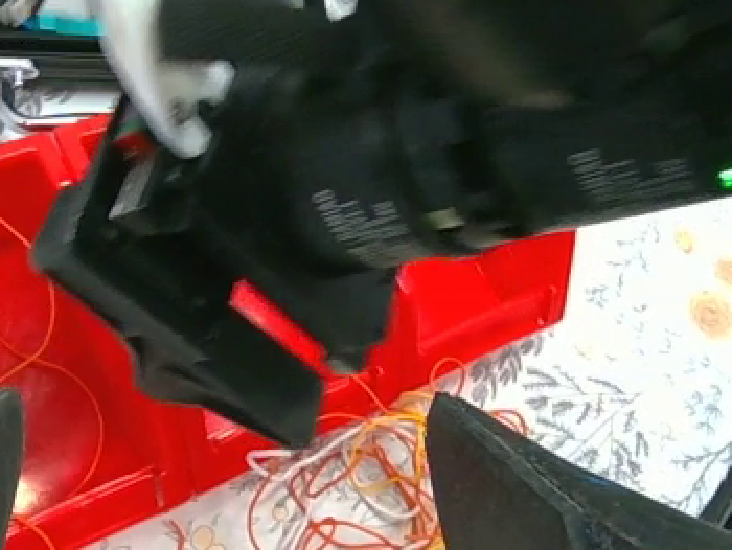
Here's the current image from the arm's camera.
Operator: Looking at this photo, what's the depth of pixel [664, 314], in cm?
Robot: Around 56.8 centimetres
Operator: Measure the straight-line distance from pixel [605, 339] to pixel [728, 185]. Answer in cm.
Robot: Around 39.5 centimetres
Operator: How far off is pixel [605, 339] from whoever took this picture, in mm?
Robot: Around 541 millimetres
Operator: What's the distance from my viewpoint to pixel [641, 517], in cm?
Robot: Around 9.4 centimetres
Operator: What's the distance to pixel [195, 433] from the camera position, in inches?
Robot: Around 14.0 inches
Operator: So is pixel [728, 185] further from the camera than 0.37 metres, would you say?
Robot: No
